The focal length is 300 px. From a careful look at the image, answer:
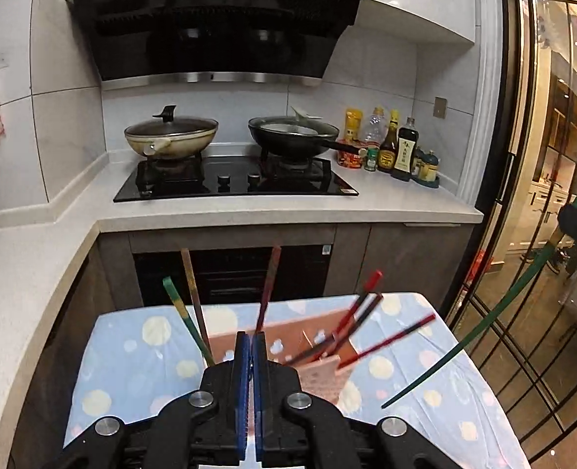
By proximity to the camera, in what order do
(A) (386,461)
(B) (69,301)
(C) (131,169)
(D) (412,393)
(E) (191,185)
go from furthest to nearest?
(C) (131,169)
(E) (191,185)
(B) (69,301)
(D) (412,393)
(A) (386,461)

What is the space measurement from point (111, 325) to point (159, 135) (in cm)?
59.4

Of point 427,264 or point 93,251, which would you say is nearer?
point 93,251

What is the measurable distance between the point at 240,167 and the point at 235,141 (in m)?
0.22

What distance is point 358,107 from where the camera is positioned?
131.5 cm

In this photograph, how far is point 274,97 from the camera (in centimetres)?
120.6

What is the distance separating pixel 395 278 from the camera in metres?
1.07

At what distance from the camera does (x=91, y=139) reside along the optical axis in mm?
932

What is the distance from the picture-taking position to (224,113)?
3.884 ft

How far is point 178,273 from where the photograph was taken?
0.84 m

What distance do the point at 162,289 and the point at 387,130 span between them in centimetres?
113.3

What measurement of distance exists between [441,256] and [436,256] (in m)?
0.03

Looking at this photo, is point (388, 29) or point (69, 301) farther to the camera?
point (388, 29)

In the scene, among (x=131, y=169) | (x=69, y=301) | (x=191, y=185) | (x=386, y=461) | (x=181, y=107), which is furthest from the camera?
(x=181, y=107)

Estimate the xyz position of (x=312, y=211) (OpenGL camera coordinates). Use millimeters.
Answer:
(66, 62, -833)

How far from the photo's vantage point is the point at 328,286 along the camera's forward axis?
1002 millimetres

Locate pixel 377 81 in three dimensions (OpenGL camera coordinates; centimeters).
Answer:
(43.5, 72.8, -127.1)

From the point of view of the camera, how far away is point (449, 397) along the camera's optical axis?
402 millimetres

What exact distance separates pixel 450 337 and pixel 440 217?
0.55m

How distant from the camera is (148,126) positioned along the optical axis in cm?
86.2

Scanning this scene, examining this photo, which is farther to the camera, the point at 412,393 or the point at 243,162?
the point at 243,162

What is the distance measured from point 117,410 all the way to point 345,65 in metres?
1.43

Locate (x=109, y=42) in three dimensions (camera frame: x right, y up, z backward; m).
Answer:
(-0.594, 0.702, -0.776)
